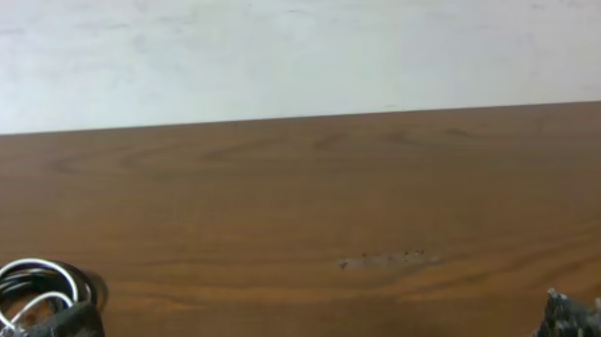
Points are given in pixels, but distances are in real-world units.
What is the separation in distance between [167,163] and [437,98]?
1.183 ft

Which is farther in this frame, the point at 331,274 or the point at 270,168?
the point at 270,168

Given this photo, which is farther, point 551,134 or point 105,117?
point 105,117

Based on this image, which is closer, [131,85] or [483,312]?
[483,312]

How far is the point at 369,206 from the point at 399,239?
55 mm

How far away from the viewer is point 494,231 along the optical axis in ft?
1.214

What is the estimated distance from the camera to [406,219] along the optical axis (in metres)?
0.394

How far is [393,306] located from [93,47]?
1.617 ft

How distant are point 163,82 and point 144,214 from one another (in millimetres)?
224

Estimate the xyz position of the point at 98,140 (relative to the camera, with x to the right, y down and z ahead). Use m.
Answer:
(-0.271, -0.037, 0.595)

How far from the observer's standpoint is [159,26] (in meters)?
0.553

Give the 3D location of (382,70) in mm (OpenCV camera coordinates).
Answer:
(107, -127, 569)

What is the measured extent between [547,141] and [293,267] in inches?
13.88

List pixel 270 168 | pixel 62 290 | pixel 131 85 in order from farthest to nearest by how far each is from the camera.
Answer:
pixel 131 85, pixel 270 168, pixel 62 290

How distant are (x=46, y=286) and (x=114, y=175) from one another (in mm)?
196

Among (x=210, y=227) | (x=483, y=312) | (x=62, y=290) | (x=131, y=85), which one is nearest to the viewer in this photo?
(x=483, y=312)

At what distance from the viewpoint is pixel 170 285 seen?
341mm

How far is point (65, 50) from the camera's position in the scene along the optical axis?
57.4cm

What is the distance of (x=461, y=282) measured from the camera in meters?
0.321

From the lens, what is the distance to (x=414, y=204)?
0.412 meters

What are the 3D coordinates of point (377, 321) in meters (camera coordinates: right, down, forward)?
(0.053, 0.106, 0.296)

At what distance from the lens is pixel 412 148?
0.510 metres

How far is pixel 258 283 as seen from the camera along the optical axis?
336 millimetres
